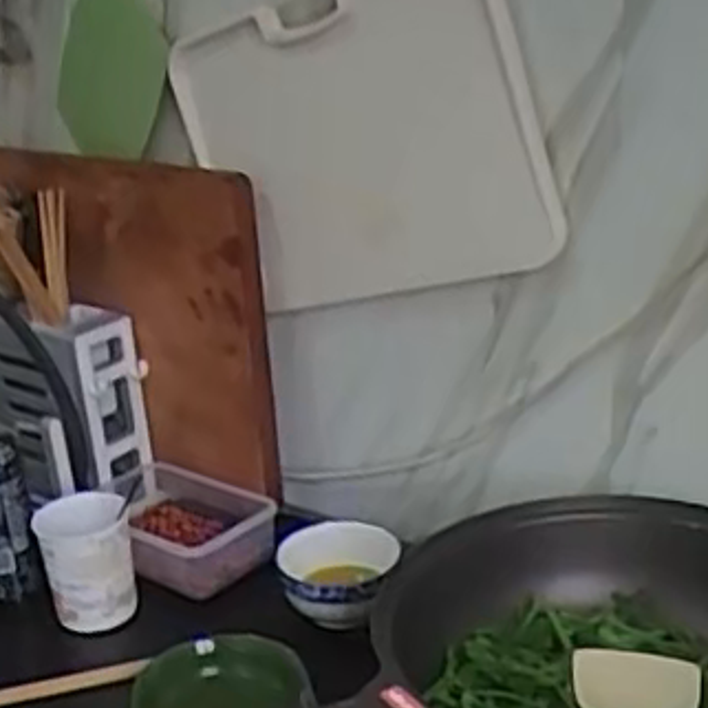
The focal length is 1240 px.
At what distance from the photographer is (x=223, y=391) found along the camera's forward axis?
113.5cm

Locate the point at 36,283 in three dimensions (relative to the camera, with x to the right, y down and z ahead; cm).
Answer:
(-29.0, -6.5, 112.2)

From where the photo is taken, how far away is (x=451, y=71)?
940mm

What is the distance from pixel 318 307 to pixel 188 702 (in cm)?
36.7

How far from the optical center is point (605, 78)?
0.92 meters

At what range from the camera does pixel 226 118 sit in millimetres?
1065

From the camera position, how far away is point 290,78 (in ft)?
3.34

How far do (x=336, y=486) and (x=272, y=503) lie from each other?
0.07 m

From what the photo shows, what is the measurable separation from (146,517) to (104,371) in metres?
0.16

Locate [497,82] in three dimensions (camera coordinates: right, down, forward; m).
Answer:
(0.107, -0.202, 0.948)

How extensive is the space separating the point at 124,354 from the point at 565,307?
1.414 ft

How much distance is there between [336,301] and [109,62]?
0.975 feet

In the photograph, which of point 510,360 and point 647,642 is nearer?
point 647,642

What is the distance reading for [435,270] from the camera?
3.380 ft

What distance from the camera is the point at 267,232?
3.612 ft

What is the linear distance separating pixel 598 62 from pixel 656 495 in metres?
0.32

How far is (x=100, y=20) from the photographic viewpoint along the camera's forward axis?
1101 mm

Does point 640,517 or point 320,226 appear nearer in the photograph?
point 640,517

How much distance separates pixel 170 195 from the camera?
106.4cm

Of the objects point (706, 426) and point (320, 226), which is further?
point (320, 226)

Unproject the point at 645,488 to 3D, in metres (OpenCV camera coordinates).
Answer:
(0.222, 0.103, 0.952)
